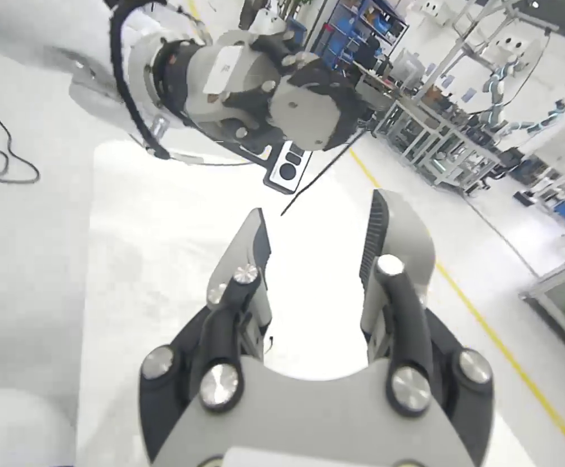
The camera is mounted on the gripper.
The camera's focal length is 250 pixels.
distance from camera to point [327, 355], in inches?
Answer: 15.4 inches
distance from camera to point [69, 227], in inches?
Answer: 40.2 inches
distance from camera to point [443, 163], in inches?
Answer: 140.0 inches
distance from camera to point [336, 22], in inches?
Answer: 163.1 inches
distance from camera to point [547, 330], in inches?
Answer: 91.2 inches
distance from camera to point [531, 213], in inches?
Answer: 167.9 inches
